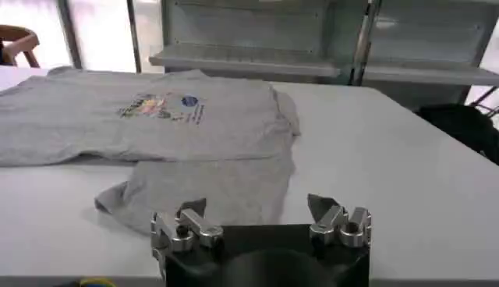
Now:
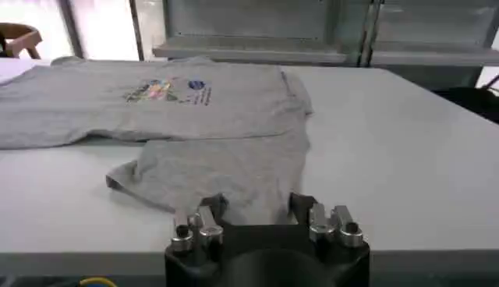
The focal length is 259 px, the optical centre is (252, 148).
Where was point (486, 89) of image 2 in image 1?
[474, 106]
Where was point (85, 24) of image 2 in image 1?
[83, 28]
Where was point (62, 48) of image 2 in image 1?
[59, 51]
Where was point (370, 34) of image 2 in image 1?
[363, 49]
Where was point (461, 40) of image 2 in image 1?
[450, 58]
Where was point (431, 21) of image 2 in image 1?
[423, 38]
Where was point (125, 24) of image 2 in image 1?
[124, 30]
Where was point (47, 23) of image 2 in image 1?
[45, 25]
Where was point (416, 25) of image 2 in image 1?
[408, 41]
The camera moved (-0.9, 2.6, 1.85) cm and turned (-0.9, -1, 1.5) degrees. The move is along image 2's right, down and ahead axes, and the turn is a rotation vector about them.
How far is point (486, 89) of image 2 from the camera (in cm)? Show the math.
In image 1: (474, 106)
Lens distortion: small
Corrected for the turn = (474, 106) rotated by (0.9, 1, -1.5) degrees = (481, 95)
Shift in y = 95 - 89 = 6 px, too small to triangulate
Depth by eye ≈ 123.6 cm
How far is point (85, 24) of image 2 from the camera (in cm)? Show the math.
In image 1: (83, 28)
Lens distortion: small
Corrected for the turn = (83, 28) rotated by (0.9, 1, -1.5) degrees = (85, 29)
Shift in y = 29 - 24 = 5 px, too small to triangulate
Depth by eye ≈ 168.0 cm
